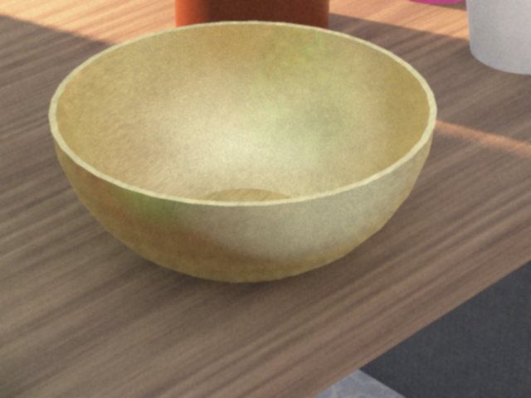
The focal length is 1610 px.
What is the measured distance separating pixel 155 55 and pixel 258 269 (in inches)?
6.06

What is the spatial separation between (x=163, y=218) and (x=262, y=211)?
4.2 centimetres

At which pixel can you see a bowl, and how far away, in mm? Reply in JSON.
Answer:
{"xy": [243, 145], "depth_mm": 799}

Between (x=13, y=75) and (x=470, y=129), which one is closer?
(x=470, y=129)

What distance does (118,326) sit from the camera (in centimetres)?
69.6

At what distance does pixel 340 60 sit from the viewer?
2.575 ft

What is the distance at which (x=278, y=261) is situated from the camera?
26.64 inches

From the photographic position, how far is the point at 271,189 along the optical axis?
784mm

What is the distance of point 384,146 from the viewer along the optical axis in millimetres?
763

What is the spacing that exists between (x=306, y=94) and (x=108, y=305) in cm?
16.0

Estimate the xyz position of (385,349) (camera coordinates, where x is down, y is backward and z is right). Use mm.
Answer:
(68, -725, 54)

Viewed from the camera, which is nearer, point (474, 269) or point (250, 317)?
point (250, 317)

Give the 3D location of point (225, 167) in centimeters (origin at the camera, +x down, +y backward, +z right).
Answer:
(-1.6, -79.4, -2.0)

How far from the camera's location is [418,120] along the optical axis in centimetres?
73.9

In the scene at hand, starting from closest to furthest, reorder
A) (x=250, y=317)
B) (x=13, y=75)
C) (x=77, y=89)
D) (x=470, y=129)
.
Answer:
(x=250, y=317)
(x=77, y=89)
(x=470, y=129)
(x=13, y=75)

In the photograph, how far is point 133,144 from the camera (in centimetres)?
77.8

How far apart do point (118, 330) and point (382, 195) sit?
0.128 metres

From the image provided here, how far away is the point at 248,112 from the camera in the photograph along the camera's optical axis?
0.802m
